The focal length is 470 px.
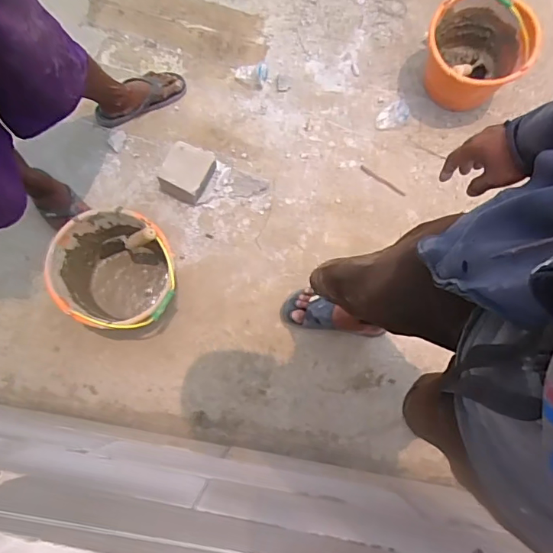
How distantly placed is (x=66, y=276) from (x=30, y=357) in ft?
0.97

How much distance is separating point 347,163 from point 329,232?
0.758ft

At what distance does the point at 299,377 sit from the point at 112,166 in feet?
2.78

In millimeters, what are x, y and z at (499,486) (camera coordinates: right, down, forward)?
(234, 221, 496)

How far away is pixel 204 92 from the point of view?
1.51m

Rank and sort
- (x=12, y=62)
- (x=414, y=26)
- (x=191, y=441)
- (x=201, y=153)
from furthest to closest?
(x=414, y=26) > (x=201, y=153) > (x=191, y=441) > (x=12, y=62)

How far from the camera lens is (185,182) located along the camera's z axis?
4.384 feet

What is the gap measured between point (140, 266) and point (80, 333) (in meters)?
0.24

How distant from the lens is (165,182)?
1403mm

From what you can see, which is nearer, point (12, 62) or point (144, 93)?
point (12, 62)

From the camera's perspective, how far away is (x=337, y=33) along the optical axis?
1561 millimetres

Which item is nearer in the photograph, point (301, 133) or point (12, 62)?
point (12, 62)

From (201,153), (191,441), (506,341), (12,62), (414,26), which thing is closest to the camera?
(506,341)

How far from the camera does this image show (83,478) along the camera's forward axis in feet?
2.22

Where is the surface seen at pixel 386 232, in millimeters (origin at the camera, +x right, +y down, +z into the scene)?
(326, -130, 1394)

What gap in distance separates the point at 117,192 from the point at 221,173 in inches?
12.67

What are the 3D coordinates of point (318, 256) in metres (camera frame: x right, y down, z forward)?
(0.122, -0.059, 1.381)

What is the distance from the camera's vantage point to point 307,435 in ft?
4.12

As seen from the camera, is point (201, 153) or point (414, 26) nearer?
point (201, 153)

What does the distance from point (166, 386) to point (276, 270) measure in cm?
44.5

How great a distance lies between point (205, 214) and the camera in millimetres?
1409

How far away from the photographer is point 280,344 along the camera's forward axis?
1309 millimetres

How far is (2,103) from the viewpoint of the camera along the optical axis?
39.41 inches
